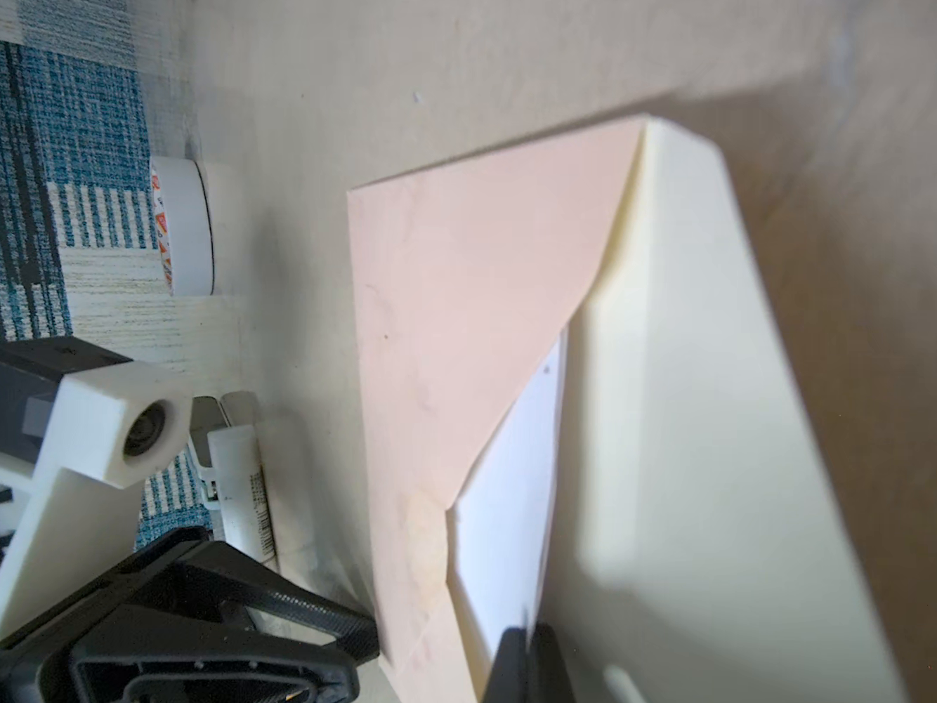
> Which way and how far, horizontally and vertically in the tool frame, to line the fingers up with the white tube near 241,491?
The in-plane displacement from the gripper axis to the white tube near 241,491 amounts to 173 mm left and 96 mm down.
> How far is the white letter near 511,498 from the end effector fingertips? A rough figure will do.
Distance is 30 mm.
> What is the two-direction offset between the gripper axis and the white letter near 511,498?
The gripper should go 2 mm left and 24 mm up.
